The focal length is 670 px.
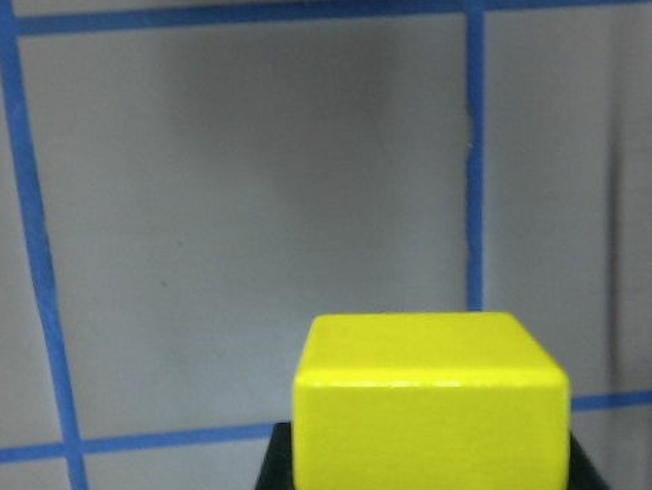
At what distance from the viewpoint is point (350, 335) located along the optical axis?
0.476ft

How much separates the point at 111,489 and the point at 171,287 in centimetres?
13.8

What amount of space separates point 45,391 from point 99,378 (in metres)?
0.03

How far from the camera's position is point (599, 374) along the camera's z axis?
1.355ft

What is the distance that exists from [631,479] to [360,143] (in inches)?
11.25

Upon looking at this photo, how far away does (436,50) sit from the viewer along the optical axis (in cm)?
36.1

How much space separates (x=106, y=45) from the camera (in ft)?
1.16

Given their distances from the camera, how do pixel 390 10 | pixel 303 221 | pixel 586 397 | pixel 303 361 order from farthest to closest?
pixel 586 397 → pixel 303 221 → pixel 390 10 → pixel 303 361

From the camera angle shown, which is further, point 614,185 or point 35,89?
point 614,185

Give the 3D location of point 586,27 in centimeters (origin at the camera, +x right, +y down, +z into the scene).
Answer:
(14.3, -12.0, 36.1)

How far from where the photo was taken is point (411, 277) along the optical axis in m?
0.39

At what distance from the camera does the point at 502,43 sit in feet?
1.19

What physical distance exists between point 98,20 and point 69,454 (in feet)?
0.83

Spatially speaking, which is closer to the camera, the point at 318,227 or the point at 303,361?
the point at 303,361

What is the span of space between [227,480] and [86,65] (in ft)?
0.85

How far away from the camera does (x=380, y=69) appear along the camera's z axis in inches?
14.28

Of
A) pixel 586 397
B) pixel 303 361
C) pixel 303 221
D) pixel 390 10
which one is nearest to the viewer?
pixel 303 361

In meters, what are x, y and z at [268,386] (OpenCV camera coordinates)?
(-0.034, 0.085, 0.409)

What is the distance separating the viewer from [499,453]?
0.12 m

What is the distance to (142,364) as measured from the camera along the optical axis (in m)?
0.40

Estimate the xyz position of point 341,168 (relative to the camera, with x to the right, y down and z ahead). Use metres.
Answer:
(0.009, -0.043, 0.376)

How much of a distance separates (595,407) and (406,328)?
0.32m
